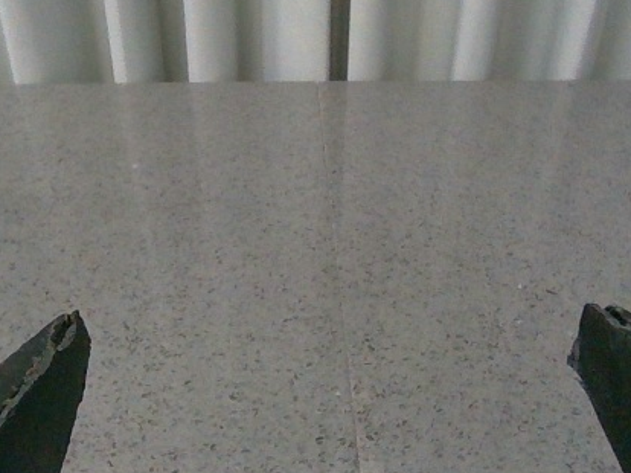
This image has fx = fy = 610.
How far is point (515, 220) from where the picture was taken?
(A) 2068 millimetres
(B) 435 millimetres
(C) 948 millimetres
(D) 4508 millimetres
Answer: B
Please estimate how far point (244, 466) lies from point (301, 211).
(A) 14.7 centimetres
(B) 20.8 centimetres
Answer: B
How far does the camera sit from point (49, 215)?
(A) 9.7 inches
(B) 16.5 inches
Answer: B
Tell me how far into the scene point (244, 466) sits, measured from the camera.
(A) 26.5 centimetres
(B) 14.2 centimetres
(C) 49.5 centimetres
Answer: A
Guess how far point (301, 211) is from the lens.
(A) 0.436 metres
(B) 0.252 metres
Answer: A
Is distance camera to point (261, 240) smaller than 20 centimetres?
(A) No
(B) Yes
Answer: A
